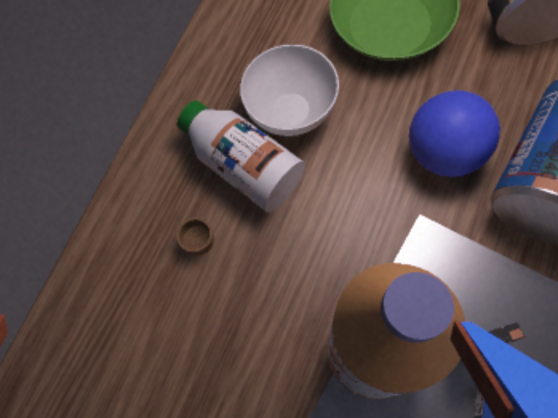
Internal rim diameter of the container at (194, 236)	1.0 in
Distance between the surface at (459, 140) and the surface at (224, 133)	7.0 in
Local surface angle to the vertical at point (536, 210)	0 deg
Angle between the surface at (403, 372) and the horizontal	60 deg
